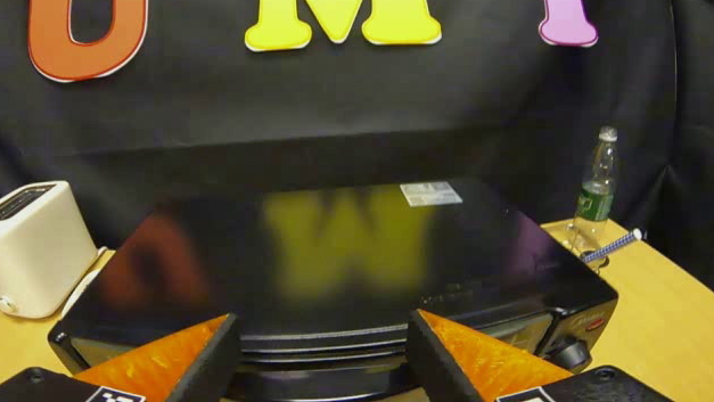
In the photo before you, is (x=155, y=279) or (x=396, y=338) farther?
(x=155, y=279)

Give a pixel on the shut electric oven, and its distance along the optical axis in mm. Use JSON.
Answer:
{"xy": [336, 269], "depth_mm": 204}

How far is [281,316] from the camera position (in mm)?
165

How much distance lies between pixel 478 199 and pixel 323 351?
198 millimetres

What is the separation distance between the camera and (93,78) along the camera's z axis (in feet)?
1.520

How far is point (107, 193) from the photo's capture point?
54.7 cm

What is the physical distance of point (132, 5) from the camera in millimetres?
429

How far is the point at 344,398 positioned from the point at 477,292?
9.0 centimetres

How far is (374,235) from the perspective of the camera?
0.792 ft

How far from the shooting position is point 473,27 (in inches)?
21.43

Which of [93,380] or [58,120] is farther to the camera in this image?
[58,120]

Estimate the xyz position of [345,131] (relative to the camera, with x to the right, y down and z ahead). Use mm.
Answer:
(-18, -128, 581)

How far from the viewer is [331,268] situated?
20.6 centimetres

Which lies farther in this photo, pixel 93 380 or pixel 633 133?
pixel 633 133

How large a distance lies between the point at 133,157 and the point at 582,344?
0.653 metres

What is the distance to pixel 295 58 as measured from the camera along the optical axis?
521 millimetres

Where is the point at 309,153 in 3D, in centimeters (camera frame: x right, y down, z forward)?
(-7.8, -8.8, 58.4)

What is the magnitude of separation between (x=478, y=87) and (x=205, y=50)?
0.469 m
